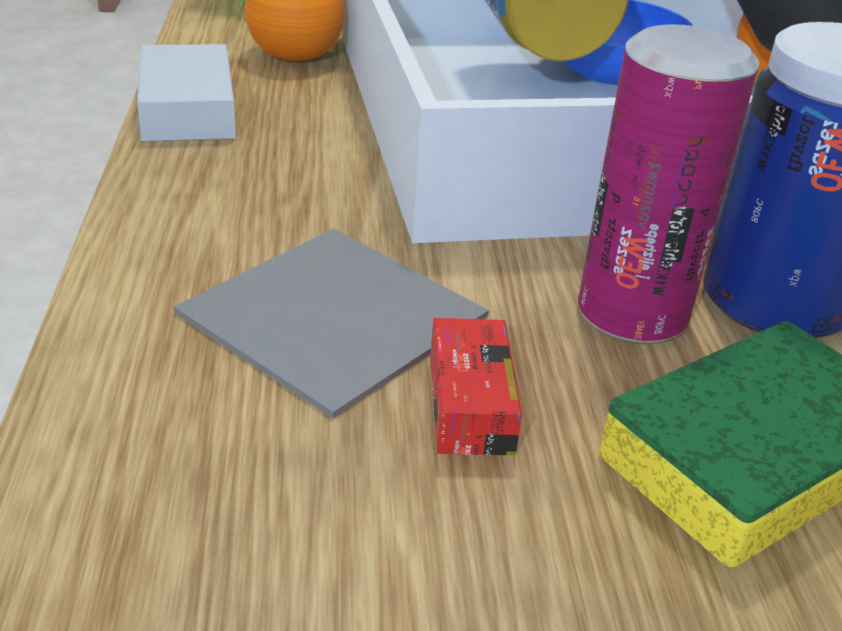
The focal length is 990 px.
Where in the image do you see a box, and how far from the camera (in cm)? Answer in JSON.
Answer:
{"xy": [185, 93], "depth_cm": 59.0}

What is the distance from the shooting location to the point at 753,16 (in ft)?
2.009

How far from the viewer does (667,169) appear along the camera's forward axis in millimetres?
402

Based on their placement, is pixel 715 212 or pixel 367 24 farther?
pixel 367 24

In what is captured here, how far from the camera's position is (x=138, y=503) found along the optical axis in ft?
1.175

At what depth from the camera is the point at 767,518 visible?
0.343 metres

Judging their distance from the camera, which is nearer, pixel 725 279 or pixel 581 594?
pixel 581 594

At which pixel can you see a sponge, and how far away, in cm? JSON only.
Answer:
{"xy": [737, 441], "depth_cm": 36.2}

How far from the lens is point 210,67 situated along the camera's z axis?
0.625 metres

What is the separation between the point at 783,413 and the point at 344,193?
276 mm

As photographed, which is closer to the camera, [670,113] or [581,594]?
[581,594]

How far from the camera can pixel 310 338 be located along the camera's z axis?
439 mm

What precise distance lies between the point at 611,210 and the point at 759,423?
112 mm

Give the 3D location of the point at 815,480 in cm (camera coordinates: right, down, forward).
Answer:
(13.9, 5.8, 35.1)

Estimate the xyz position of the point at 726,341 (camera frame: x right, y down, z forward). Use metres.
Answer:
(0.143, 0.012, 0.463)

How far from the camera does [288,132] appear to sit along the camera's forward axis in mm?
615

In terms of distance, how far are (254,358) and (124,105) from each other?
193.4 cm

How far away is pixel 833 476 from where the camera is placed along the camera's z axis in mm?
361

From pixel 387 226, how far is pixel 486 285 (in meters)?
0.072
